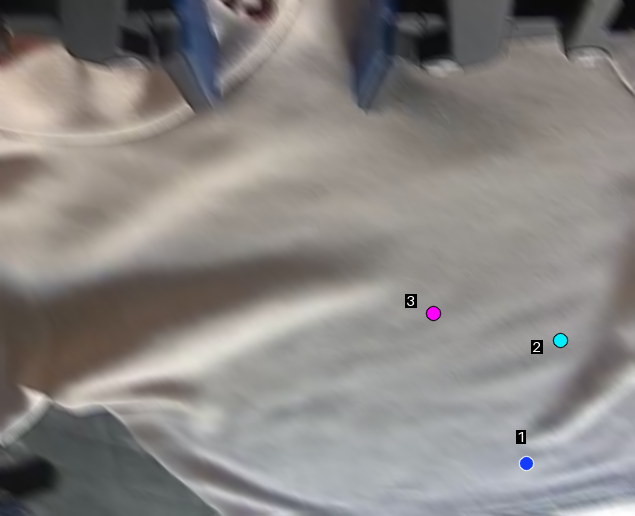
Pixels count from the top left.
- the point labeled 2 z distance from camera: 22.8 cm.
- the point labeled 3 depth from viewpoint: 22.8 cm.
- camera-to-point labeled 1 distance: 29.1 cm.
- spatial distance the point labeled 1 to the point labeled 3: 11.4 cm.
